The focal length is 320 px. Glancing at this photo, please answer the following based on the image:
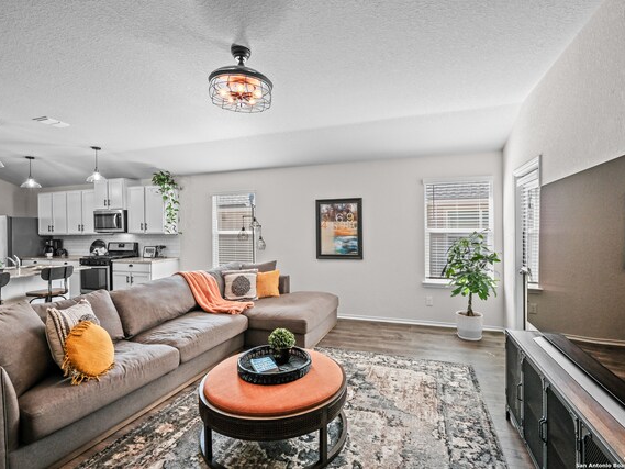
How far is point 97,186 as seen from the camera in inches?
249

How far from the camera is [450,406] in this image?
2.44 meters

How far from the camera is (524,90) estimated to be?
288 centimetres

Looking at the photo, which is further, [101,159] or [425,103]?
[101,159]

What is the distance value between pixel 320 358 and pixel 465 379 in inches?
58.2

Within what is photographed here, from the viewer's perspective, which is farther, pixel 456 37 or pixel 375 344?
pixel 375 344

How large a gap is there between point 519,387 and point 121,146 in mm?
5502

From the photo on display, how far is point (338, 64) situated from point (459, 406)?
2.79m

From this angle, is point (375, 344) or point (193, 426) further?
point (375, 344)

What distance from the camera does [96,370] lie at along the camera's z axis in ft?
6.80

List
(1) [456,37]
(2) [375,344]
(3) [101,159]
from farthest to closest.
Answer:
(3) [101,159]
(2) [375,344]
(1) [456,37]

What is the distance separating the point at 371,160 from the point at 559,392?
385 cm

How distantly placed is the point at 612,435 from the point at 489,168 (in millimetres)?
3803

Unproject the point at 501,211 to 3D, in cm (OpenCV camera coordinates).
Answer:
(252, -31, 424)

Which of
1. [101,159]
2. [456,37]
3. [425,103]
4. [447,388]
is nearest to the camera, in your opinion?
[456,37]

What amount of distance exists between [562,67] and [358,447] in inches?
115

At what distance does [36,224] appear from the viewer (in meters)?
7.02

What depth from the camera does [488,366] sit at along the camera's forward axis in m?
3.16

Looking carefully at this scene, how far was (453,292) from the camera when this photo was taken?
3.96m

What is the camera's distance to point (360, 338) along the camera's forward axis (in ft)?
13.2

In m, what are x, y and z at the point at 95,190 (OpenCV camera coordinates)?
(-4.23, -0.86, 6.36)

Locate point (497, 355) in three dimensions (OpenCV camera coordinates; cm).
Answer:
(198, 129, 342)

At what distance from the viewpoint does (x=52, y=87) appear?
2.90m
